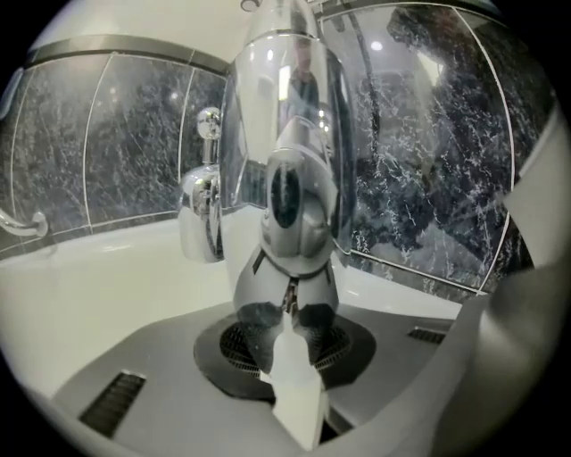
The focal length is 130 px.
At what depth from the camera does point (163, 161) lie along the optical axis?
24.0 centimetres

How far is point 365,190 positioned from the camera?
13.4 centimetres

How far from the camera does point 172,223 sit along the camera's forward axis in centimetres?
28.0

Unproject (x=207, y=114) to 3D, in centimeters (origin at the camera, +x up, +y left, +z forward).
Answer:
(6.3, 4.2, 5.8)

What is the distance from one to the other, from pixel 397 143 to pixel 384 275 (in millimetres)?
147

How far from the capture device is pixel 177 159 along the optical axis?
26.5 centimetres

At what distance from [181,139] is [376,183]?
0.409 metres

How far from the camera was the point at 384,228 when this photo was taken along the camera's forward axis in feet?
0.417

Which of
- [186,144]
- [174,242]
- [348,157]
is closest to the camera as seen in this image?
[348,157]

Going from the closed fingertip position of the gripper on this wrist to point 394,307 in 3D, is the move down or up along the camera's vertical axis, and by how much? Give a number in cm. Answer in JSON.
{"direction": "down", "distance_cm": 3.1}

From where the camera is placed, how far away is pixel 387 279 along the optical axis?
13.0cm

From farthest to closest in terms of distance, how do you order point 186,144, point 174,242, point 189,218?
point 186,144, point 174,242, point 189,218

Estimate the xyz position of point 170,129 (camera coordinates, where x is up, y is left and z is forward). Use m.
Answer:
(0.229, 0.265, 0.226)

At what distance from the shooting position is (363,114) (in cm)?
11.4

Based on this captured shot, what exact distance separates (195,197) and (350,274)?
17.7cm

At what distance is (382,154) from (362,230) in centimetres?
8.7

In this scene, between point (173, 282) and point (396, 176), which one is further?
point (173, 282)

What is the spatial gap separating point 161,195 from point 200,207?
1.035 feet

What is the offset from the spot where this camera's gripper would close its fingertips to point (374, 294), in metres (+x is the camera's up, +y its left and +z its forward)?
(-0.024, -0.094, 0.014)

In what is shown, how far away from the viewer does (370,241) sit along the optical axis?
0.459ft

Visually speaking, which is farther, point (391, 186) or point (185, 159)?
point (185, 159)

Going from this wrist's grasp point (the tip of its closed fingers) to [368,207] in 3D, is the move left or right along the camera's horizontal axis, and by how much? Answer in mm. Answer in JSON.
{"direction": "right", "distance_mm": 88}

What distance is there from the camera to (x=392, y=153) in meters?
0.107

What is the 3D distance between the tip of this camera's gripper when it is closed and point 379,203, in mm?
125

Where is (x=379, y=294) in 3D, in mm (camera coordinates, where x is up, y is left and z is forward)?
(-77, -108, 121)

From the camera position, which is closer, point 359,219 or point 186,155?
point 359,219

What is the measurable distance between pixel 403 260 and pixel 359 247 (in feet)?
0.172
